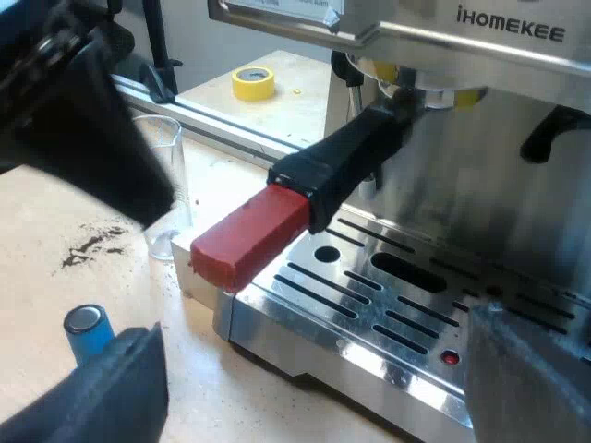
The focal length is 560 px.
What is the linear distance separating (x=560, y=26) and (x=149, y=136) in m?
0.336

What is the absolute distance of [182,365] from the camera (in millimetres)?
393

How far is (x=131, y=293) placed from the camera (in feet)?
1.484

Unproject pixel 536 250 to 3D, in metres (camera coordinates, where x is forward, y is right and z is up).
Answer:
(0.372, 0.153, -0.012)

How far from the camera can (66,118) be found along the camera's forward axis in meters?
0.216

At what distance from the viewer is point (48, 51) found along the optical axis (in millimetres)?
204

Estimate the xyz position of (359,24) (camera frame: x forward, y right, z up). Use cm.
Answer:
(24.3, 2.4, 8.9)

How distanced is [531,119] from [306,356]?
19.8 centimetres

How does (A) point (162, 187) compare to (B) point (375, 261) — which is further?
(B) point (375, 261)

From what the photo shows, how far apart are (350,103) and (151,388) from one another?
13.15 inches

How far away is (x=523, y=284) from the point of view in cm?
37.6

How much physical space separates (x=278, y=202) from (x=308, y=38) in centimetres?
8.6

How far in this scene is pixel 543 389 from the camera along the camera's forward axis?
0.082 metres

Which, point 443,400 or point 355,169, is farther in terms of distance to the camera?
point 443,400

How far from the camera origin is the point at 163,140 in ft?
1.527

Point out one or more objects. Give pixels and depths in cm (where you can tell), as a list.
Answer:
- drip tray (369,305): 36.3 cm
- yellow tape roll (252,83): 72.1 cm
- measuring glass (181,205)
- blue tamper (88,332): 33.3 cm

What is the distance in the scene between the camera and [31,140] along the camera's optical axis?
0.705 feet

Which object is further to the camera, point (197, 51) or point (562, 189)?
point (197, 51)
